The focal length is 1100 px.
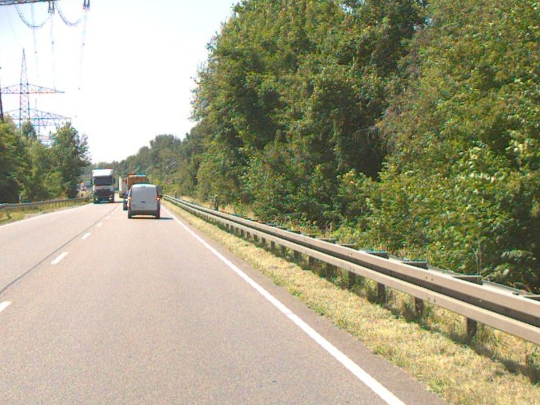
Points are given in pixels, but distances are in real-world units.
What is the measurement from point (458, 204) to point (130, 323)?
7.59 meters

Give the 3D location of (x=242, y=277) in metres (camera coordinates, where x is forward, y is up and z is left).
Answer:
(19.27, -1.26, 0.50)

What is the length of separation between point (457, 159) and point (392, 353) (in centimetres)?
1168

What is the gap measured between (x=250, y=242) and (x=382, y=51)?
9.88 metres

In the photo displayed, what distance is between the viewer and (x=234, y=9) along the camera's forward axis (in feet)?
227

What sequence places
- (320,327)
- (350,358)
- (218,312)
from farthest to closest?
1. (218,312)
2. (320,327)
3. (350,358)

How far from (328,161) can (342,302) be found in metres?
25.3

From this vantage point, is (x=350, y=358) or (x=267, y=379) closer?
(x=267, y=379)

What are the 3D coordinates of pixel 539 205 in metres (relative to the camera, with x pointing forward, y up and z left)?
(18.13, -0.05, -4.32)

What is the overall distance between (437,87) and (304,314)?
539 inches

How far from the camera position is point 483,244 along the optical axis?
18190 millimetres

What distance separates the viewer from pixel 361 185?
3048 cm

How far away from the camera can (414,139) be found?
28.3m

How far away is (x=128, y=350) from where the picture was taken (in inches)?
410

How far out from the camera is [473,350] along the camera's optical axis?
396 inches

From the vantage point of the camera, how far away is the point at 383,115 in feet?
115

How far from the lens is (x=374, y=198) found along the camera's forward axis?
108ft

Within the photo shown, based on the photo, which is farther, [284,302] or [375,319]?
[284,302]

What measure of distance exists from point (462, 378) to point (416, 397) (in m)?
0.68

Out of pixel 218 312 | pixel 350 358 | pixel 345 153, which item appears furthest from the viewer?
pixel 345 153

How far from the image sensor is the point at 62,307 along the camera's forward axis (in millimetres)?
14041

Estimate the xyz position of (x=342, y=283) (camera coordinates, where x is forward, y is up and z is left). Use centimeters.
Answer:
(1688, -117, -109)

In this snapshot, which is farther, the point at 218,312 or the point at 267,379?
the point at 218,312
